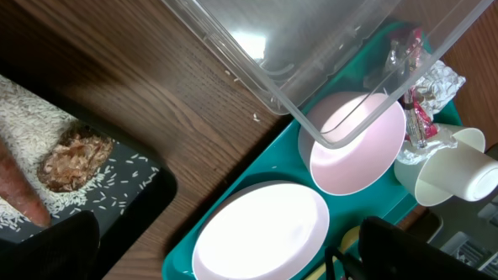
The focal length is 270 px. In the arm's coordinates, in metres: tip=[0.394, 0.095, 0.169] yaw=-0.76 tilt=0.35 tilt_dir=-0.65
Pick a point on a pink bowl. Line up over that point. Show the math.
Pink bowl: pixel (347, 167)
Spot straight below the gripper: (163, 91)
Offset right in the image ~ 0.208 m
Offset up in the image ~ -0.106 m
Image right, in the arm's axes = (cos(yaw), sin(yaw)) = (cos(-0.76), sin(-0.76)) = (0.725, -0.689)
Image up, in the arm's axes = (-sin(yaw), cos(yaw)) = (0.689, 0.725)
Move = offset right * image right + offset up * image up = 0.208 * (0.725, -0.689) + (-0.106) * (0.689, 0.725) = (0.078, -0.220) m
New position = tip + move = (0.394, 0.095) + (0.078, -0.220) = (0.472, -0.125) m
Distance to move = sqrt(0.078**2 + (-0.220)**2) = 0.233 m
Lined up already (within 0.02 m)? 0.233 >= 0.02, so no
